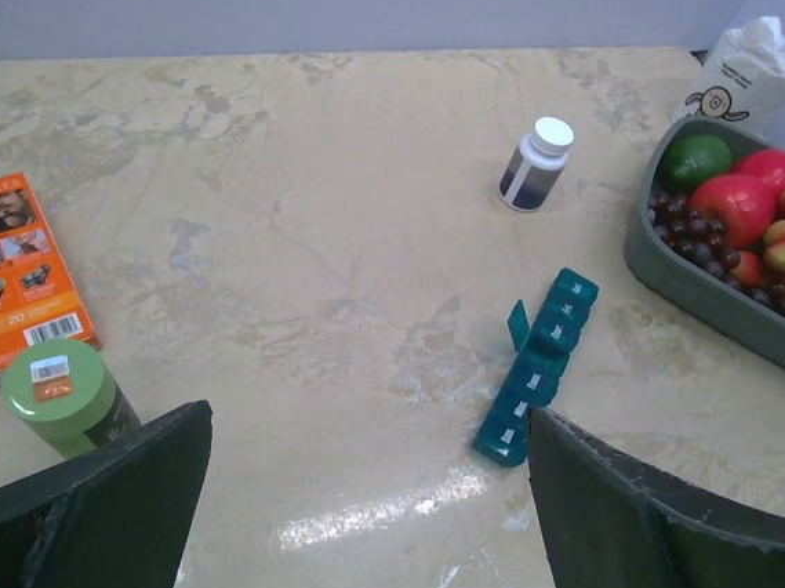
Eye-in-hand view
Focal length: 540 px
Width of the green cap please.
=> I'd estimate 2.2 inches.
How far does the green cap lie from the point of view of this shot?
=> 10.8 inches, roughly.
